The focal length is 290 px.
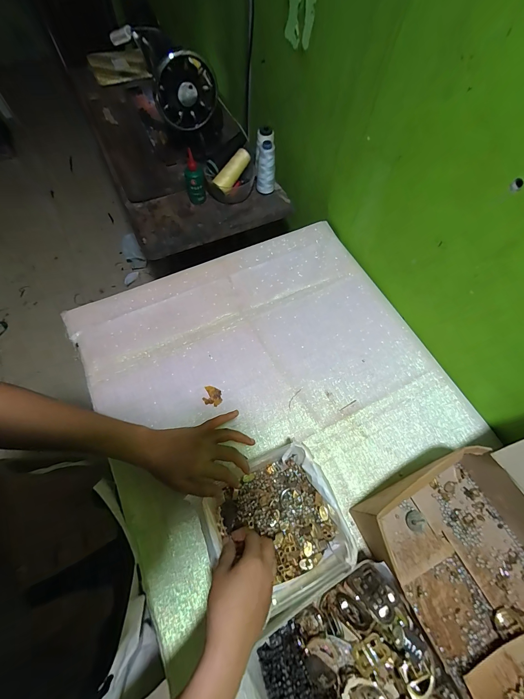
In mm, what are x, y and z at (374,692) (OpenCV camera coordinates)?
(125, 381, 322)

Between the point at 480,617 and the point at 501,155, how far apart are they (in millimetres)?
590

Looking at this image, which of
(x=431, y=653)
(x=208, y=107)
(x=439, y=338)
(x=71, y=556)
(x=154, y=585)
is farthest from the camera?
(x=208, y=107)

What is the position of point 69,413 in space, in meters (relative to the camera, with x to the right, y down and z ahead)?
(-0.225, 0.075, 0.339)

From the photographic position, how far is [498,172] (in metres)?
0.349

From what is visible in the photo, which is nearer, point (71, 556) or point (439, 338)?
point (71, 556)

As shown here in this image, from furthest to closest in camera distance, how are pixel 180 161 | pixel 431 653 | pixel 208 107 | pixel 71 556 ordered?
1. pixel 180 161
2. pixel 208 107
3. pixel 431 653
4. pixel 71 556

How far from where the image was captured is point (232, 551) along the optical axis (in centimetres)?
35.1

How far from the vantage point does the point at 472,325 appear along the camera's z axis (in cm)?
46.0

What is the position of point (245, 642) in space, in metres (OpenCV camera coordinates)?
(-0.016, 0.279, 0.276)

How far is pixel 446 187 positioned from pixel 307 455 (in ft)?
1.417

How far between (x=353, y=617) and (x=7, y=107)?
262.4cm

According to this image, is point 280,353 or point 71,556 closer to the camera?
point 71,556

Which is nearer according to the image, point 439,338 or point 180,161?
point 439,338

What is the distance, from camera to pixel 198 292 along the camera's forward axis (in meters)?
0.603

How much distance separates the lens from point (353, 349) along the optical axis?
56.5 centimetres

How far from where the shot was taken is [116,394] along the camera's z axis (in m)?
0.513

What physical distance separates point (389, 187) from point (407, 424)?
0.414m

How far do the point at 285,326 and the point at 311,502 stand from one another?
0.315 metres

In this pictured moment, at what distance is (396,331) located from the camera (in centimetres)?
58.3

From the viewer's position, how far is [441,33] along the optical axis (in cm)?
34.1

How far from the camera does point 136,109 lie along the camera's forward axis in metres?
0.836

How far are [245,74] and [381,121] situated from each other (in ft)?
1.550
